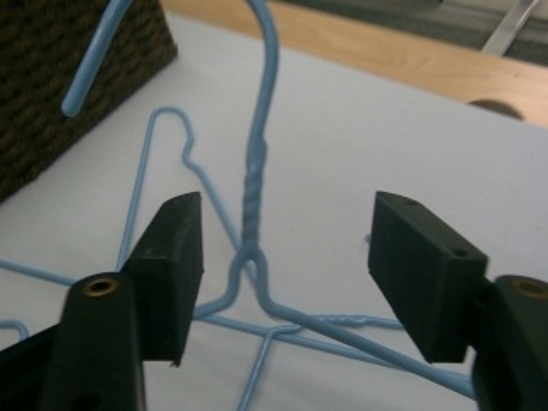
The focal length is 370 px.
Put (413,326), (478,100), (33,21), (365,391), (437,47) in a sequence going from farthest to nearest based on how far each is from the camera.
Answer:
(437,47) → (478,100) → (33,21) → (365,391) → (413,326)

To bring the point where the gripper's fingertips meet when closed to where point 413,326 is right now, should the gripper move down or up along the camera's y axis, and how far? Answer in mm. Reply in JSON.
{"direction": "down", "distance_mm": 21}

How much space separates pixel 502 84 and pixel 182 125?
0.282 meters

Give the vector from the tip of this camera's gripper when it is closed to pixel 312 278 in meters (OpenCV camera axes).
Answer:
(0.021, 0.039, 0.119)

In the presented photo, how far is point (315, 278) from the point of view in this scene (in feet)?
0.761

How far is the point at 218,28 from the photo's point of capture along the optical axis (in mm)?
392

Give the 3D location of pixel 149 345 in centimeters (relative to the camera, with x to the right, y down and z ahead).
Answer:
(-2.5, 2.8, 7.4)

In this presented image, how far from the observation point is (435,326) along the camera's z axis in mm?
78

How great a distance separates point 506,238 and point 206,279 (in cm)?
18.8

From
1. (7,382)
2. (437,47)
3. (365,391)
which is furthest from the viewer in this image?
(437,47)

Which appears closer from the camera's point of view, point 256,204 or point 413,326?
point 413,326

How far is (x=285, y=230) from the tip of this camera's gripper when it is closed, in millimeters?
140

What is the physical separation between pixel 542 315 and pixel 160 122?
310 millimetres

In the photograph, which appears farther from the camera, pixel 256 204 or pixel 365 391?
pixel 256 204

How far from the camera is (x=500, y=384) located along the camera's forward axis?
6.6 cm

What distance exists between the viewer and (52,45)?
0.870 feet

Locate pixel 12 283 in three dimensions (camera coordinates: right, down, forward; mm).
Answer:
(-181, 54, 247)

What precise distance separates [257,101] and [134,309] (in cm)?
27.4

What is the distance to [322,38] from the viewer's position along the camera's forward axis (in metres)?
0.396

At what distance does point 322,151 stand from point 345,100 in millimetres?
59

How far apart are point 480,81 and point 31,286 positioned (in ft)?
1.308

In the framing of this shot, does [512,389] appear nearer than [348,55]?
Yes

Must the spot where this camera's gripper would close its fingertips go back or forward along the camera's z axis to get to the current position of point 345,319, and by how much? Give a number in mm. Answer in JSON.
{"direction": "forward", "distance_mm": 103}

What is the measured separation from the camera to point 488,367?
0.070 meters

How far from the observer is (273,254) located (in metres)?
0.243

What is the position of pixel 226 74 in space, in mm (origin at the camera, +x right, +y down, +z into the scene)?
(-45, -124, 349)

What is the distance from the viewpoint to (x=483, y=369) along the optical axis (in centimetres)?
7.1
